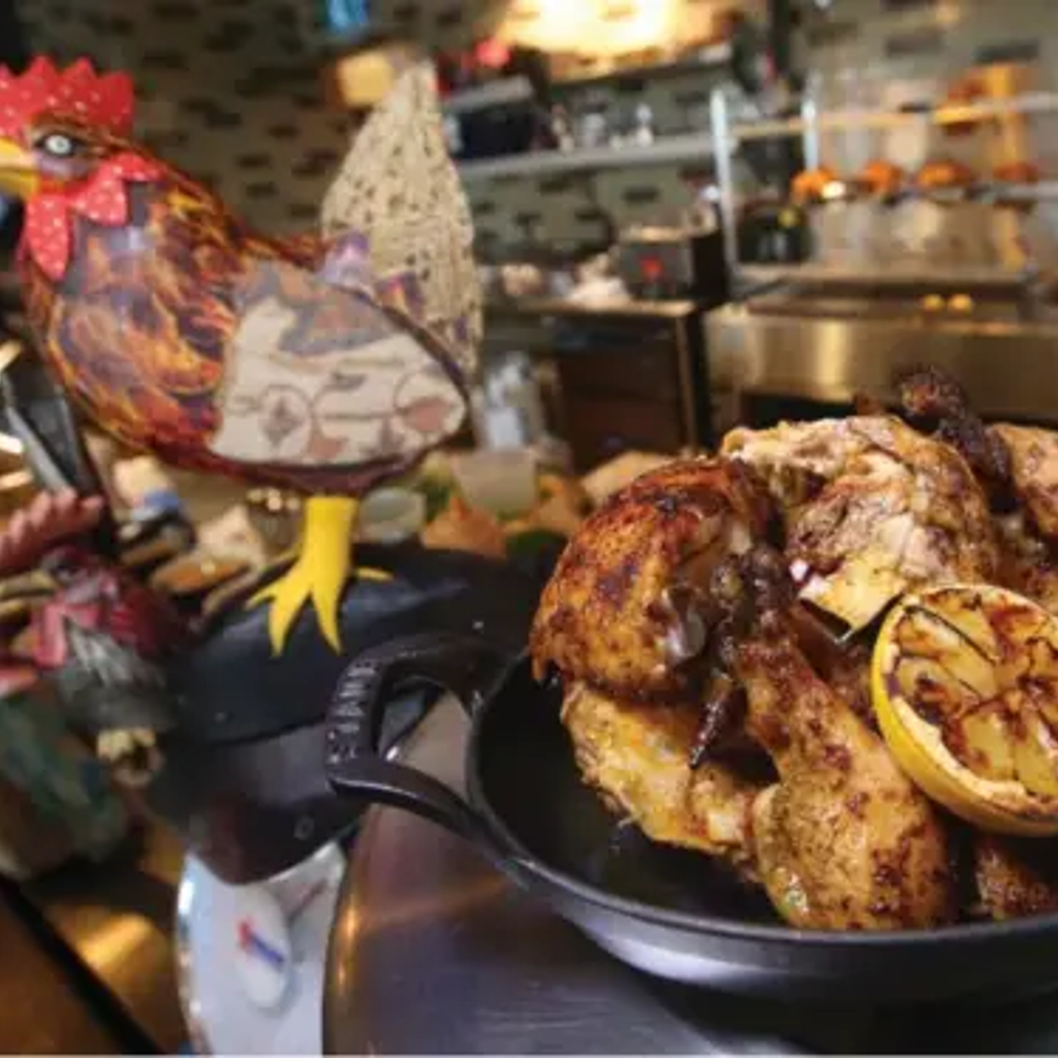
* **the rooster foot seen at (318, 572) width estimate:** 4.6 cm
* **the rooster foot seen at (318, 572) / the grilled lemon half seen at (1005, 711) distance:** 34.9 cm
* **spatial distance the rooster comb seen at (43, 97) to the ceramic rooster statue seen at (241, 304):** 11.3 cm
